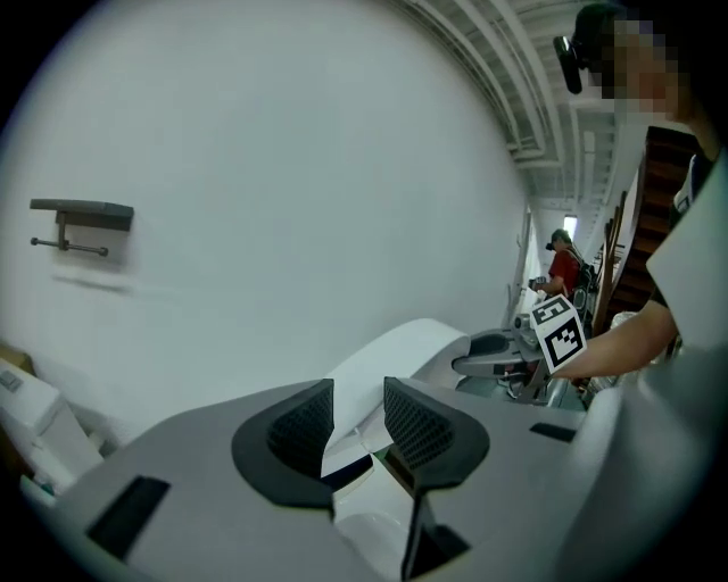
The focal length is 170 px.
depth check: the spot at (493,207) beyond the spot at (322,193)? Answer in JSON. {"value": true}
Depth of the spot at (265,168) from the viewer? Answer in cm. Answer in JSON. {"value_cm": 30.3}
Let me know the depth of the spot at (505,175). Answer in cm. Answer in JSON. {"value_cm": 101.4}
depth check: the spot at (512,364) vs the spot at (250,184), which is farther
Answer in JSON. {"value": "spot at (250,184)"}
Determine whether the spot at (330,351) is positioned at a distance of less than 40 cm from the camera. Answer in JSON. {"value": false}
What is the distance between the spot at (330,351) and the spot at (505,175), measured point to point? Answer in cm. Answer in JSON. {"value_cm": 178.6}
